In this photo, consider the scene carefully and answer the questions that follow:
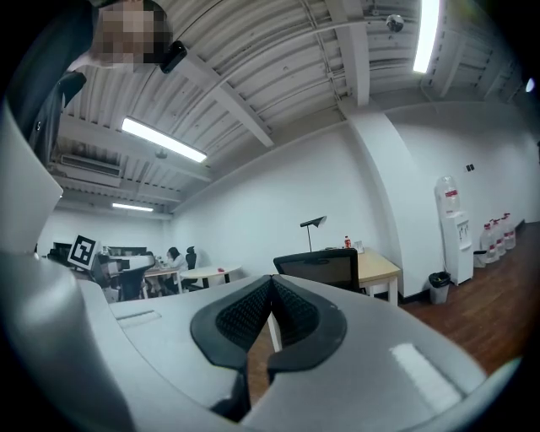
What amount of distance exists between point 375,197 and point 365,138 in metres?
0.800

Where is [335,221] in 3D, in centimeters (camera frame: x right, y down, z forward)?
(88.0, 12.7, 166.2)

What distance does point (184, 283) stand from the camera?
2.408 meters

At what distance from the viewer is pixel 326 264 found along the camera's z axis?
2.041 feet

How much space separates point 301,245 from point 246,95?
236.7cm

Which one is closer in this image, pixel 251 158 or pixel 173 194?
pixel 251 158

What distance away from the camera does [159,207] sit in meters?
4.181

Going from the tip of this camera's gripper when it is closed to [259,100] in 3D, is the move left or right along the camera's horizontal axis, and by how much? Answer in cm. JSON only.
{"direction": "left", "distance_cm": 18.3}

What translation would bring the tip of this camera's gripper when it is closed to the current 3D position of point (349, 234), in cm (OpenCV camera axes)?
(105.5, 24.1, 144.6)

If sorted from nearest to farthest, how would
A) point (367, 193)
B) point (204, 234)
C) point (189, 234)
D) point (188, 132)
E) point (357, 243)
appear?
point (357, 243)
point (367, 193)
point (188, 132)
point (204, 234)
point (189, 234)

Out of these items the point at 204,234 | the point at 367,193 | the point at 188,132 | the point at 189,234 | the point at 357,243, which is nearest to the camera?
the point at 357,243

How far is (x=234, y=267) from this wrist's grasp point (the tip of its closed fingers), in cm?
202.5

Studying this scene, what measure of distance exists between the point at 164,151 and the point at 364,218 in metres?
3.037

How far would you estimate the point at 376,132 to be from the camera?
4.065 feet

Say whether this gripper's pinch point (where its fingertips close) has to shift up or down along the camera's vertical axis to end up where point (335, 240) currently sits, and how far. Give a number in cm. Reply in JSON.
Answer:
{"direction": "down", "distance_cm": 33.1}

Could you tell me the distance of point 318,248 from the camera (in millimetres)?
1730

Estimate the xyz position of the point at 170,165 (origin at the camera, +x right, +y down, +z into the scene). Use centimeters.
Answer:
(-202.0, -92.3, 203.7)

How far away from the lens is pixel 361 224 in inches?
58.69

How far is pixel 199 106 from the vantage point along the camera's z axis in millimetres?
1358

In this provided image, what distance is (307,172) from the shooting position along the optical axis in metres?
1.911

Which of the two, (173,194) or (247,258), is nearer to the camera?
(247,258)

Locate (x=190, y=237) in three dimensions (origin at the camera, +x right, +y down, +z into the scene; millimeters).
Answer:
(-2409, 741, 3333)

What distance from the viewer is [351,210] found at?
1.571m

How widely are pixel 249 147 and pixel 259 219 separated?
150.7cm

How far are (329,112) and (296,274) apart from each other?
2.459m

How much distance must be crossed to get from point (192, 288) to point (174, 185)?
2989mm

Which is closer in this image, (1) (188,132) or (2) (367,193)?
(2) (367,193)
